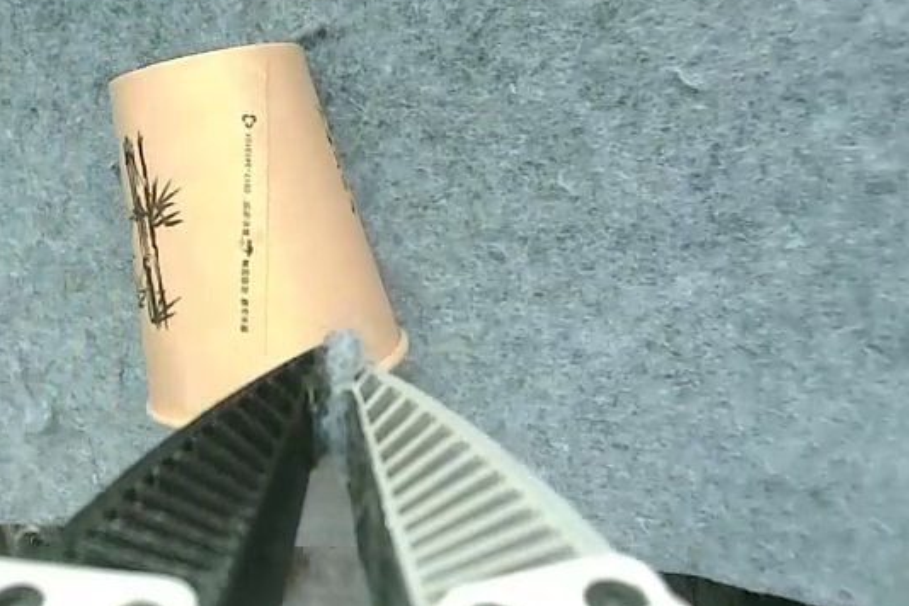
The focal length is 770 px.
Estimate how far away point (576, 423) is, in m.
0.23
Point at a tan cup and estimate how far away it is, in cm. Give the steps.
Location: (252, 254)
Endpoints: (136, 254), (349, 194)
Apparent size = √((349 − 136)² + (254 − 194)²) = 221 px
Actual size ≈ 5.7 cm
Distance = focal length × actual size ÷ apparent size = 770 × 5.7 ÷ 221 = 19.9 cm
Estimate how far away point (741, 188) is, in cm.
19.6
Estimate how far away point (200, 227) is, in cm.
18.8
